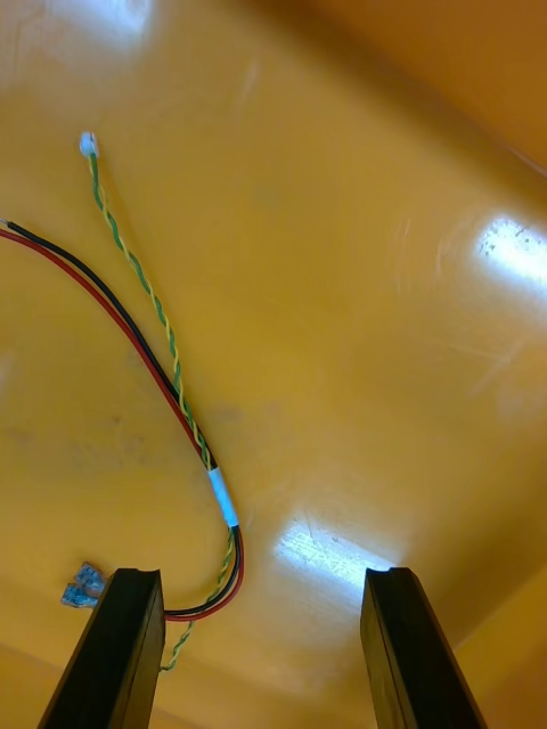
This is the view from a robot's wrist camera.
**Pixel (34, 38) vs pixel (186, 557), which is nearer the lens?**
Pixel (34, 38).

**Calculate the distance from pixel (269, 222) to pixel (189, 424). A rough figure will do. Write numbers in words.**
Seven centimetres.

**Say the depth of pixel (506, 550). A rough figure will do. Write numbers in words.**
Seventeen centimetres.

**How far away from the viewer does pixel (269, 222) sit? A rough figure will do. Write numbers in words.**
Thirteen centimetres.

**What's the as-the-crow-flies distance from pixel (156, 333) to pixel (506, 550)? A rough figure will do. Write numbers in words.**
Sixteen centimetres.

